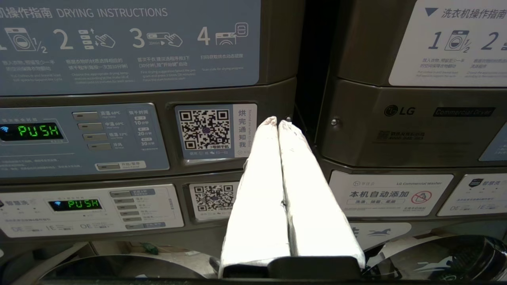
Measured side to side, is the QR sticker at 204,124 larger than 0.1 meters? Yes or no?
no
How far from the instruction sticker at 393,195 is the QR sticker at 204,124?
0.331 meters
